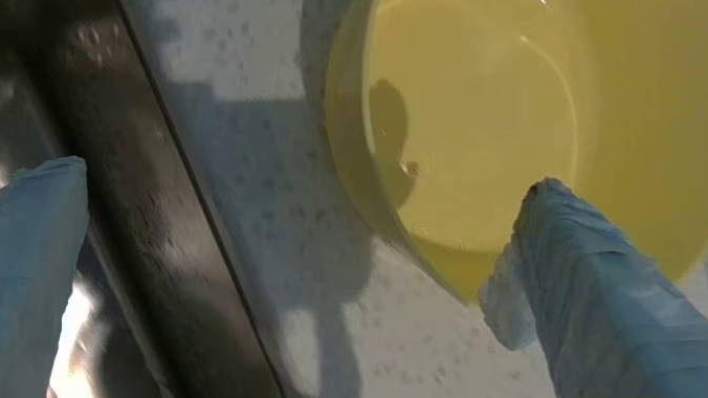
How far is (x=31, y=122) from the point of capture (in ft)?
1.184

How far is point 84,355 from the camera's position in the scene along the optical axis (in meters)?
0.374

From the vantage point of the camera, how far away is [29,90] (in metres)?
0.359

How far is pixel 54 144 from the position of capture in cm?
36.4

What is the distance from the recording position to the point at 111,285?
38.1 cm

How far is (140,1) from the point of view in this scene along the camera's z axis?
7.09 inches
